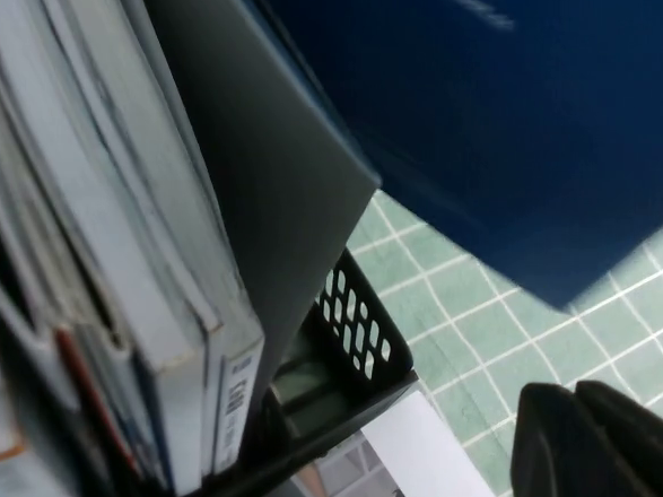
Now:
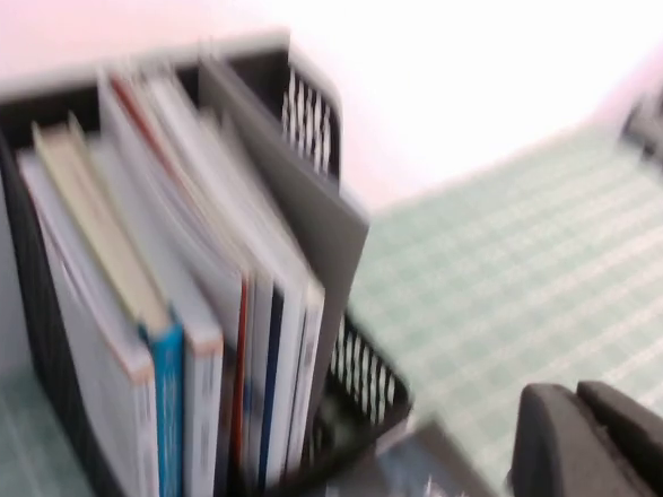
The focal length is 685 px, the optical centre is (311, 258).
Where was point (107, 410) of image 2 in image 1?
out of view
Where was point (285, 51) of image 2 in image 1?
out of view
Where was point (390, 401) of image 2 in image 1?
[381, 352]
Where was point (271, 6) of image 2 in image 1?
out of view
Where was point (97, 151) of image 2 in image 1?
out of view
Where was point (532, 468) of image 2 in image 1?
on the gripper
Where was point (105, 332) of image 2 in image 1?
out of view
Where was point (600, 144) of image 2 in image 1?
out of view
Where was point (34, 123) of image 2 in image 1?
out of view
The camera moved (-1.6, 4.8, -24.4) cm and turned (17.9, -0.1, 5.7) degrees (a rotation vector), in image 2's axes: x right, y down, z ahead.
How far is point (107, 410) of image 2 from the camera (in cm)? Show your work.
In image 1: out of view, so can't triangulate
Depth by eye ~ 45.7 cm
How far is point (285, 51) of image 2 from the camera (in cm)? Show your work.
In image 1: out of view, so can't triangulate
Depth by eye ~ 59.5 cm
